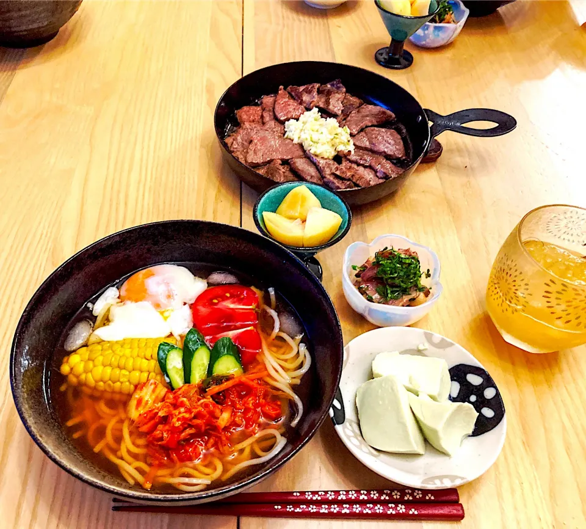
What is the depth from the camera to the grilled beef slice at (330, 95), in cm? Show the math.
Edge pixels: (337, 79), (337, 116)
Real size parallel to the image plane ≈ 4.5 cm
Apparent size = 116 - 79 = 37 px
Focal length ≈ 530 px
Distance = focal length · real size / apparent size = 530 · 4.5 / 37 = 64.5 cm
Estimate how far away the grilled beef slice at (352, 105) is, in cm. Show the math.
Edge pixels: (346, 93), (346, 116)
Real size parallel to the image plane ≈ 2.9 cm
Apparent size = 116 - 93 = 23 px
Distance = focal length · real size / apparent size = 530 · 2.9 / 23 = 66.8 cm
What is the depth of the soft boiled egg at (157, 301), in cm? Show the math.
Edge pixels: (98, 298), (202, 292)
Real size parallel to the image plane ≈ 8.2 cm
Apparent size = √((202 - 98)² + (298 - 292)²) = 104 px
Distance = focal length · real size / apparent size = 530 · 8.2 / 104 = 41.8 cm
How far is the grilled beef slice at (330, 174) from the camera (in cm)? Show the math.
Edge pixels: (307, 153), (355, 186)
Real size parallel to the image plane ≈ 6.2 cm
Apparent size = √((355 - 307)² + (186 - 153)²) = 58 px
Distance = focal length · real size / apparent size = 530 · 6.2 / 58 = 56.7 cm
